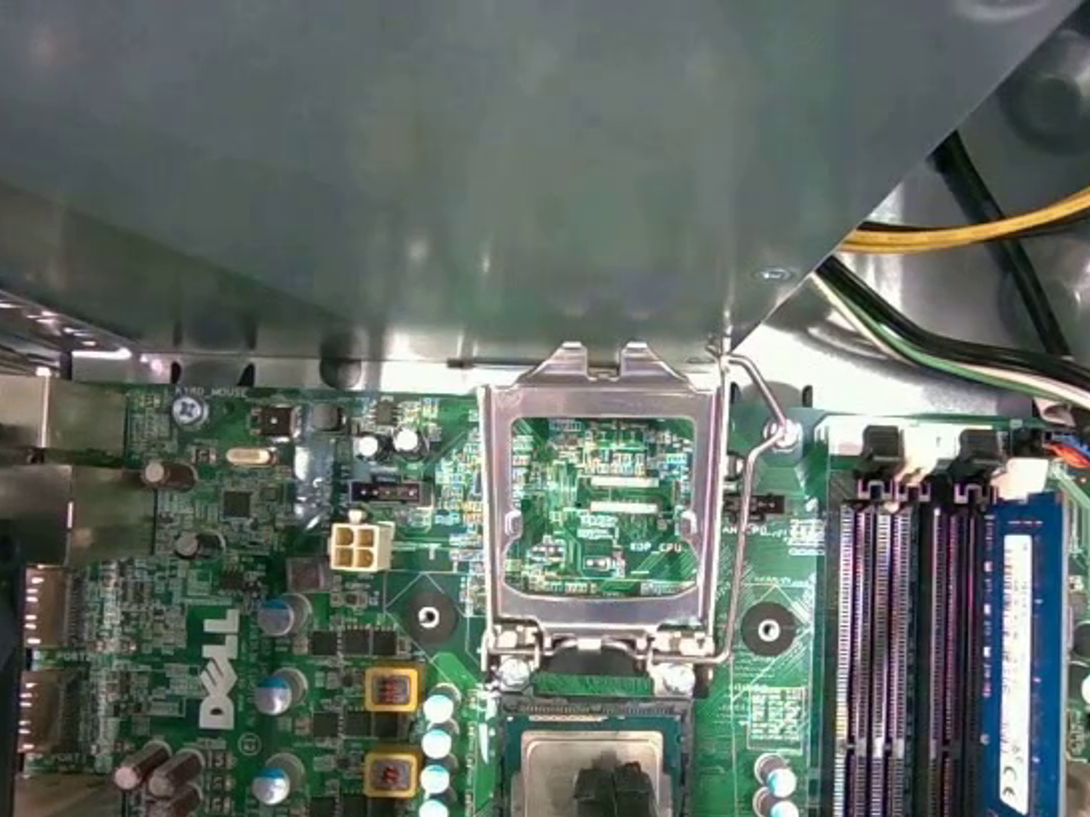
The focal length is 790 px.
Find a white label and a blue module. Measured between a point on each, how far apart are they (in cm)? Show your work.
White label: pixel (1019, 550), depth ≈ 15.6 cm
Blue module: pixel (1023, 670), depth ≈ 15.3 cm
Offset across the image ≈ 2.3 cm
Depth offset = 15.6 - 15.3 = 0.3 cm
Total distance = √(offset across the image² + depth offset²) = √(2.3² + 0.3²) = 2.3 cm
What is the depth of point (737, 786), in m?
0.176
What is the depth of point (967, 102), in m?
0.064
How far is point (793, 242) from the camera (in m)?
0.099
